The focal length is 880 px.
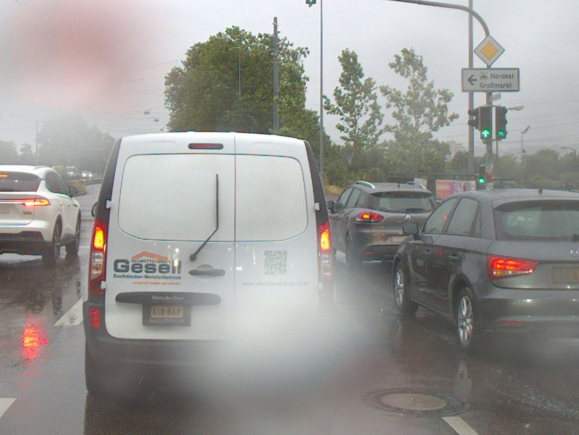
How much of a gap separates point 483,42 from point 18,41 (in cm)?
1364

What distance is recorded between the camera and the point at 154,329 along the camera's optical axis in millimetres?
5679

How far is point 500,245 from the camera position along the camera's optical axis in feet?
24.9

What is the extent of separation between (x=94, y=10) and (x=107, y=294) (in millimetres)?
1753

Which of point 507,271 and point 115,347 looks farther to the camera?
point 507,271

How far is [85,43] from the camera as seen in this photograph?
219 inches

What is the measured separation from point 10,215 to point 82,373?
8908 millimetres

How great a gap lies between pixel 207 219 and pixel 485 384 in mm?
3032

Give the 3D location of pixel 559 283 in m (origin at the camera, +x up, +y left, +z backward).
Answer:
(-0.51, -2.22, -7.46)

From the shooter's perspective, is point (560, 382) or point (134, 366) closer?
point (134, 366)

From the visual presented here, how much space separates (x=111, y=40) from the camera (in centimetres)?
557

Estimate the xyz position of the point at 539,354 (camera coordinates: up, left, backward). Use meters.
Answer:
(-1.08, -2.07, -7.51)

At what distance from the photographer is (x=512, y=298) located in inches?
292

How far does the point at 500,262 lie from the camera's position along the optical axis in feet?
24.9

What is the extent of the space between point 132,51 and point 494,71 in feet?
62.4

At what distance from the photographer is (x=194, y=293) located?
5.72 m

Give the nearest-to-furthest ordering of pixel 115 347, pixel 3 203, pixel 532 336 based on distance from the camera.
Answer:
pixel 115 347 < pixel 532 336 < pixel 3 203

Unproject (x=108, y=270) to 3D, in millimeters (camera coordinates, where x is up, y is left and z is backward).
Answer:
(-329, 1182, -5700)

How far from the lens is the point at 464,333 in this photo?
7849 mm

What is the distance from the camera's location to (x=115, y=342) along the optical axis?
5.64 meters

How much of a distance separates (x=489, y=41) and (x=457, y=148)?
280cm

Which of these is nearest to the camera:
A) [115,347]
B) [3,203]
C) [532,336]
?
[115,347]

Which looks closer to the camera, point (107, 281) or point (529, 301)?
point (107, 281)
